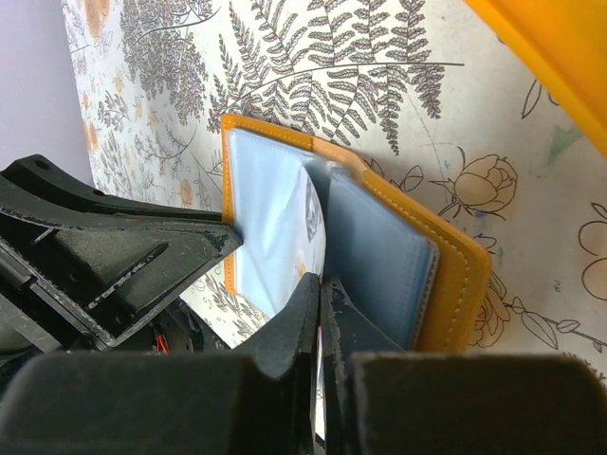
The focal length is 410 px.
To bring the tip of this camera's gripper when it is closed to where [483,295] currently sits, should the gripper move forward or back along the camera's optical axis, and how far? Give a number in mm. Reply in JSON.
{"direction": "back", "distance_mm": 39}

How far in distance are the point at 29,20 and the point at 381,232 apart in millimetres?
597

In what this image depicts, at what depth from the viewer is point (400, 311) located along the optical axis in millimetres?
118

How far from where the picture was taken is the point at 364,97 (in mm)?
142

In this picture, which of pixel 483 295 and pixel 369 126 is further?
pixel 369 126

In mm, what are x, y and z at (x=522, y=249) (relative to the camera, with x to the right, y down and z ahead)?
(60, 6, 109)

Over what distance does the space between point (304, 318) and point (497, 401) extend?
0.071 meters

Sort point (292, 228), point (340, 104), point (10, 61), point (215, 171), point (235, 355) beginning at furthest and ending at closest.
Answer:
point (10, 61) → point (215, 171) → point (292, 228) → point (340, 104) → point (235, 355)

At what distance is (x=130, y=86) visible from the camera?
0.332 metres

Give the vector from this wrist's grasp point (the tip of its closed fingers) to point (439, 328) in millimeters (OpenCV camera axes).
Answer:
(32, 9, -35)

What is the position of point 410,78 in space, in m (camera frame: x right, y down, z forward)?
(0.033, -0.046, 0.126)

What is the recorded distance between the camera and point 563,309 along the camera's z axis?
104 mm

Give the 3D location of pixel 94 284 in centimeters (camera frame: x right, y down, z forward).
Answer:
(-10.3, 2.8, 20.6)

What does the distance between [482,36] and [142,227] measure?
164 mm

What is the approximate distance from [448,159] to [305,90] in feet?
0.233

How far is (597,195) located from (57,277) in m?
0.213

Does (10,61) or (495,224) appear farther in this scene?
(10,61)

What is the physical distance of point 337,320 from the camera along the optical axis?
0.315 ft

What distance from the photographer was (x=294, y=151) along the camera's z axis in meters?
0.167

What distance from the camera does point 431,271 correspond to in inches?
4.32

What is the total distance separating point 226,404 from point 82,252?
0.653 feet

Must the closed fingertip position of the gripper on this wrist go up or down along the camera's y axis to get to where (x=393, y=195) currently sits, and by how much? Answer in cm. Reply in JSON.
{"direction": "up", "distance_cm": 3.0}

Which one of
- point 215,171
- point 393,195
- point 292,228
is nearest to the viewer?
point 393,195

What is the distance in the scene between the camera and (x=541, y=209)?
10.3 cm

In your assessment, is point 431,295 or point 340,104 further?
point 340,104

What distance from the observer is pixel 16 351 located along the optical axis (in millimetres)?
223

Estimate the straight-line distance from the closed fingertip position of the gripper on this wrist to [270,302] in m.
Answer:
0.075
